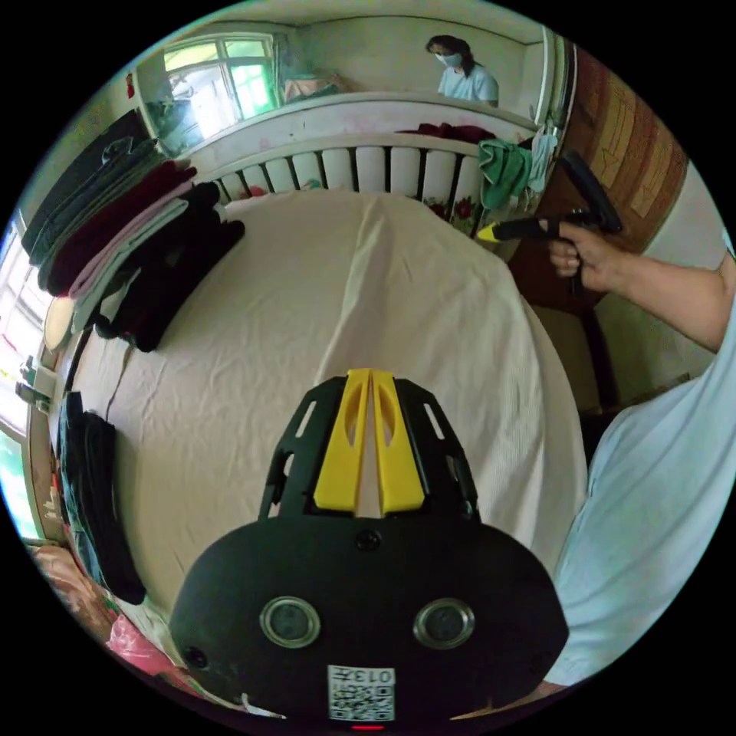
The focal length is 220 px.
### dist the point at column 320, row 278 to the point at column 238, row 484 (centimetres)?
Roughly 27.7 cm in a straight line.

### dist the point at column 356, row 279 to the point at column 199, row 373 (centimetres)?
Roughly 24.7 cm in a straight line.

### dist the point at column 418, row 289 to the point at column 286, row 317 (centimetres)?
Roughly 17.2 cm in a straight line.

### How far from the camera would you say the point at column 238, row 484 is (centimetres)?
I'd estimate 19.0 cm.

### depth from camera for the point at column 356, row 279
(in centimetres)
The depth is 26.6 cm.

